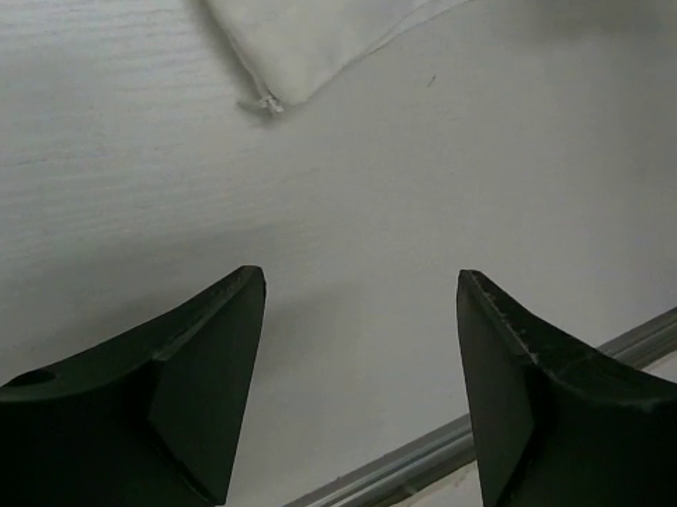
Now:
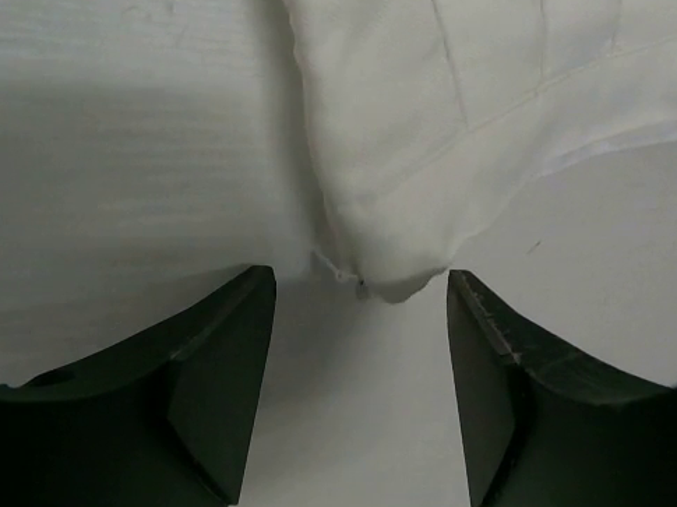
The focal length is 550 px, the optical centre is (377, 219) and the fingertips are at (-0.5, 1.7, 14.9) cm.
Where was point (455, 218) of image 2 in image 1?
[334, 42]
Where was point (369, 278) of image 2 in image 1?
[279, 93]
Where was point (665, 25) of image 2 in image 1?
out of view
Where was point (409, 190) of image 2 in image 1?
[289, 22]
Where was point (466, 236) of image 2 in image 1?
[350, 57]
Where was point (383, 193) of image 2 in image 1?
[266, 23]
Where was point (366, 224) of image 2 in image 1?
[259, 47]
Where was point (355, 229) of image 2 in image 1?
[253, 53]
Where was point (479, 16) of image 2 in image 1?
out of view
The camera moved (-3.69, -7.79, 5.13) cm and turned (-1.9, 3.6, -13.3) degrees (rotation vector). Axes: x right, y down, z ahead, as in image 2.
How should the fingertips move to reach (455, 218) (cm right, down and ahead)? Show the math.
Same point in image 1: (334, 42)
Lens distortion: small
Without the rotation = (334, 42) rotated by (1.9, -3.6, 13.3) degrees = (343, 12)
Disparity in y = 12 − 218 = -206 px
Pixels from centre = 12 − 219 = -207 px
Depth = (focal length × move down − pixels from centre × move ahead) / disparity = (550 × (-7.79) − (-207) × 5.13) / (-206) = (-4284.5 − (-1061.91)) / (-206) = -3222.59 / (-206) = 15.6 cm
Right of the camera = (x − centre x) × depth / focal length = (455 − 377) × 15.6 / 550 = 2.2 cm
Down from the camera = (y − centre y) × depth / focal length = (218 − 219) × 15.6 / 550 = 0.0 cm
From the fingertips = (right, down, depth) − fingertips = (2.2, 0.0, 15.6) − (-0.5, 1.7, 14.9) = (2.7, -1.7, 0.7) cm
Would closing now pinch that exact spot? no
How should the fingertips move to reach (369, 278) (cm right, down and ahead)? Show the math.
Same point in image 1: (279, 93)
Lens distortion: small
Without the rotation = (279, 93) rotated by (1.9, -3.6, 13.3) degrees = (277, 49)
Disparity in y = 49 − 278 = -229 px
Pixels from centre = 49 − 219 = -170 px
Depth = (focal length × move down − pixels from centre × move ahead) / disparity = (550 × (-7.79) − (-170) × 5.13) / (-229) = (-4284.5 − (-872.1)) / (-229) = -3412.4 / (-229) = 14.9 cm
Right of the camera = (x − centre x) × depth / focal length = (369 − 377) × 14.9 / 550 = -0.2 cm
Down from the camera = (y − centre y) × depth / focal length = (278 − 219) × 14.9 / 550 = 1.6 cm
From the fingertips = (right, down, depth) − fingertips = (-0.2, 1.6, 14.9) − (-0.5, 1.7, 14.9) = (0.3, -0.1, 0.0) cm
Would closing now pinch that exact spot? yes
